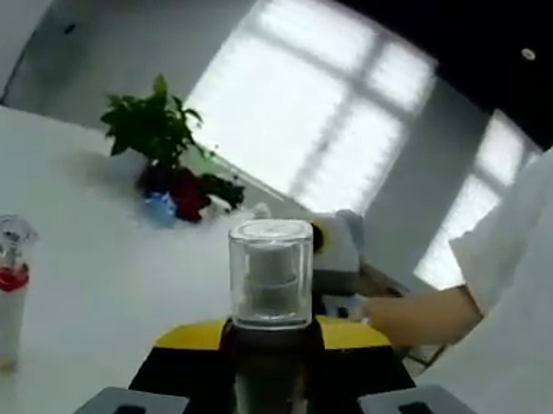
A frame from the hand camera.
Estimate how far from the lens the spot at (x=49, y=191) is. In metres, please. The spot at (x=49, y=191) sits 0.57 metres from the camera.
Checking: how far is the spot at (x=225, y=232) from my camera right now? In metres, please. The spot at (x=225, y=232) has a depth from the camera of 1.17 metres.
Estimate the true distance between the spot at (x=49, y=191) and the spot at (x=32, y=74). In metres, please. The 3D distance between the spot at (x=49, y=191) and the spot at (x=32, y=74) comes to 2.92 metres.
how far away is the spot at (x=32, y=74) from the camera in this shot
In metres, please. The scene depth at the spot at (x=32, y=74) is 2.21 metres.
The spot at (x=350, y=10) is how far from the camera? In metres, please. The spot at (x=350, y=10) has a depth from the camera of 2.16 metres.
